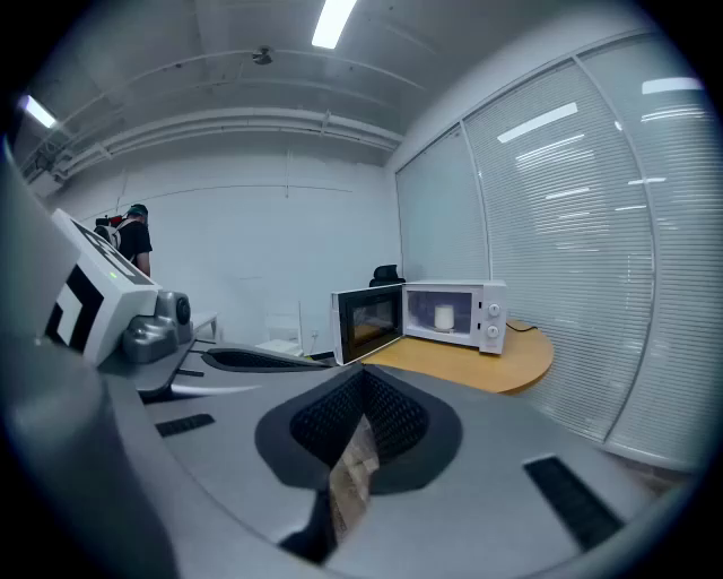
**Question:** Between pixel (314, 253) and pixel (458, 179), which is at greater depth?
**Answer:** Pixel (314, 253).

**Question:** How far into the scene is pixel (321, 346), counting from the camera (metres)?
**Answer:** 2.12 m.

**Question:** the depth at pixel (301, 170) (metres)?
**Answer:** 1.94 m.

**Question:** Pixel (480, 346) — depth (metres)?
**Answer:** 0.55 m.

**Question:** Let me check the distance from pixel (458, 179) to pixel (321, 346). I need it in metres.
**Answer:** 2.39 m.

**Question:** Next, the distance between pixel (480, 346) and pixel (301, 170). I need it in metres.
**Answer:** 2.58 m.

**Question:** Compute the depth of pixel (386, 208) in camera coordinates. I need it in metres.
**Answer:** 2.37 m.

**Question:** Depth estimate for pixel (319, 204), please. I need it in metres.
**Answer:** 2.05 m.

